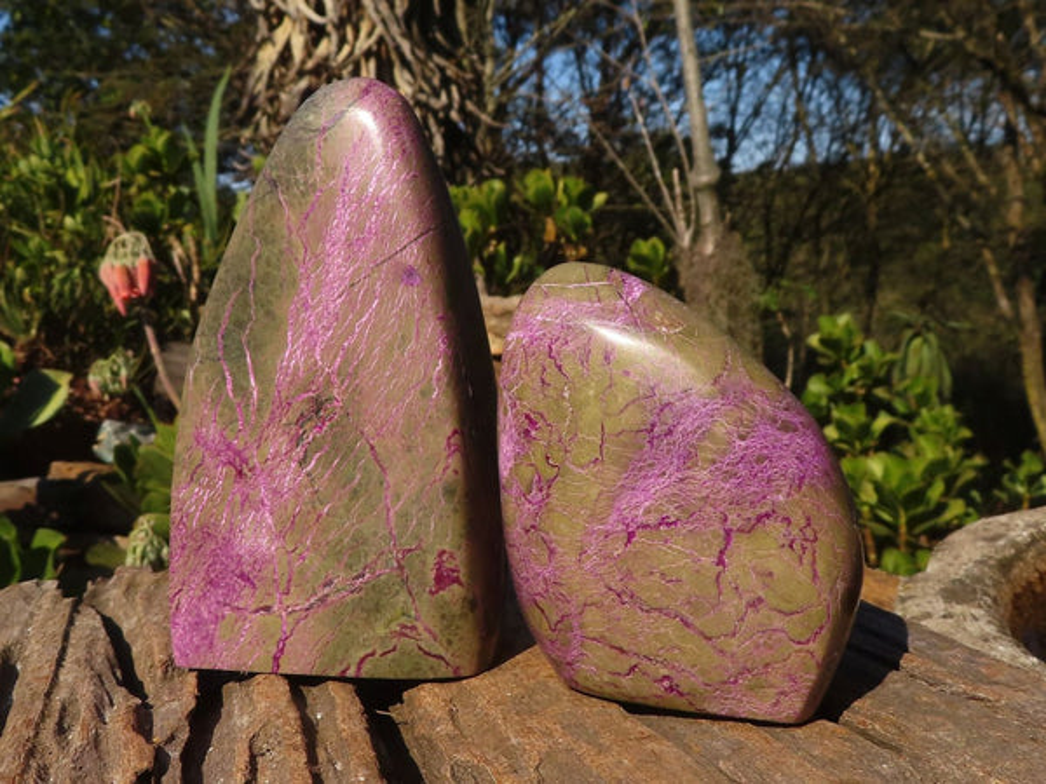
distance the rounded polished free form stone at pixel [670, 507] to the polished stichtite stone at pixel [339, 420] = 9.0 centimeters
depth to the polished stichtite stone at pixel [339, 420] = 31.7 centimeters
measured depth of the rounded polished free form stone at pixel [670, 507] = 29.3 centimeters
3D distance between the surface at [375, 159] and the surface at [607, 406] = 9.0 centimeters
the surface at [607, 406] z distance from camera = 29.4 centimeters
the surface at [645, 354] camera depth = 29.4 centimeters
the surface at [410, 183] depth estimate = 31.6 centimeters
